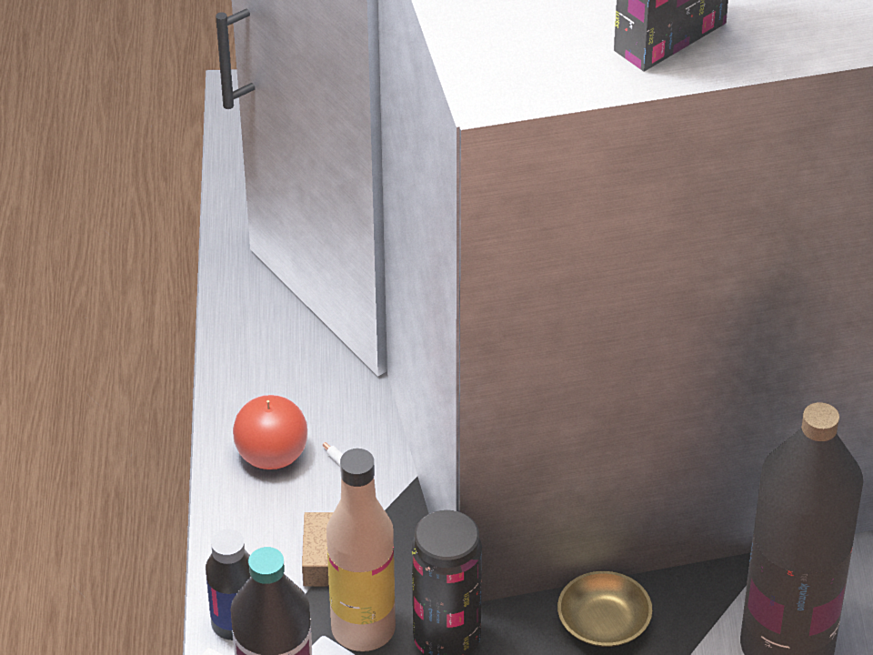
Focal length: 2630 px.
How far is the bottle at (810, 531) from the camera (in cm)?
228.5
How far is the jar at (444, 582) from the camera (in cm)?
236.3
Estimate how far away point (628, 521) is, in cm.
244.2
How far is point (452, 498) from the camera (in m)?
2.388
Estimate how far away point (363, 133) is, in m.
2.457
